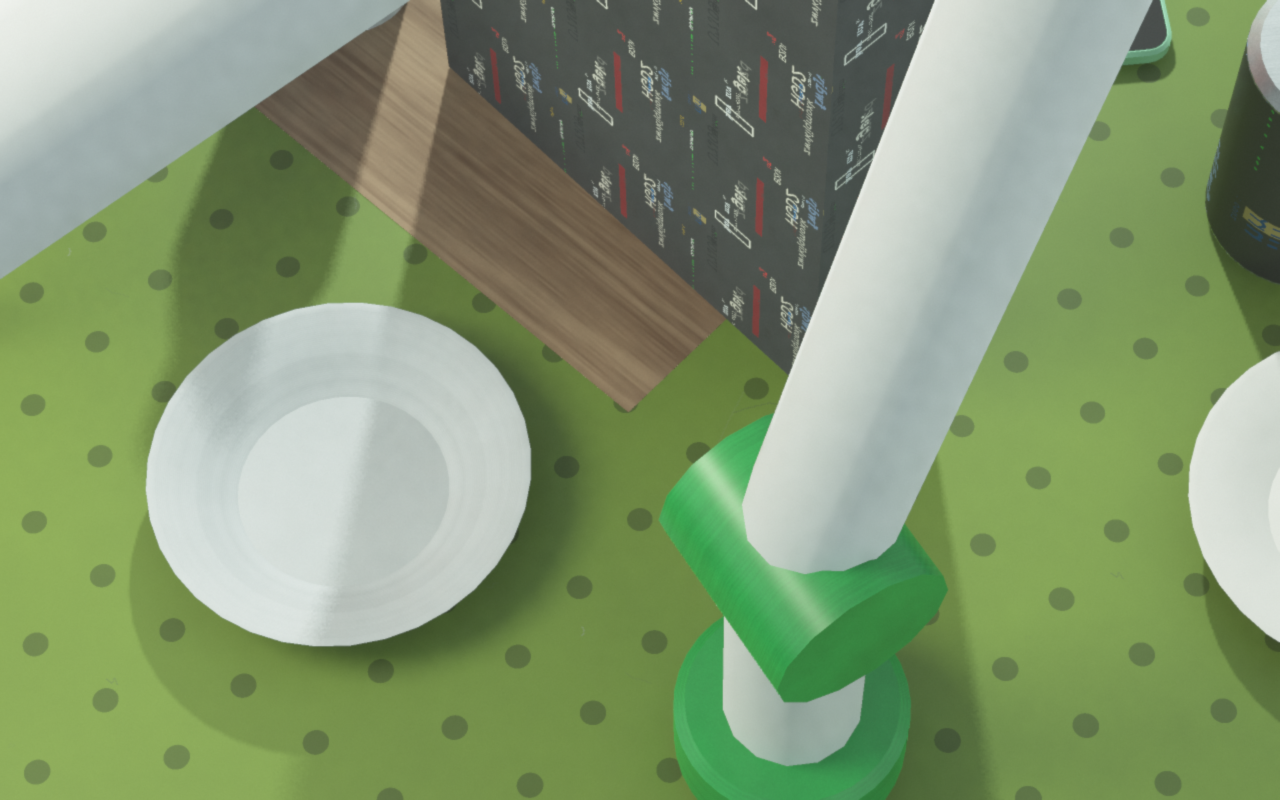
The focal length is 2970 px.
What's the camera's distance to the spot at (919, 525) (m)?
Answer:
Approx. 1.096 m
Of the plate at (338, 474) and the spot at (78, 159), which is a longer way from the camera?
Answer:
The plate at (338, 474)
What's the straight distance from the spot at (919, 525) over to the plate at (338, 474) (m)?
Answer:
Approx. 0.216 m
What's the depth of the spot at (665, 149) in this frame (m)?
Answer:
Approx. 1.077 m
Compute the depth of the spot at (1020, 451) in camera coordinates. [m]
Answer:
Approx. 1.110 m
Estimate depth: the spot at (1275, 511). [m]
Answer:
Approx. 1.091 m
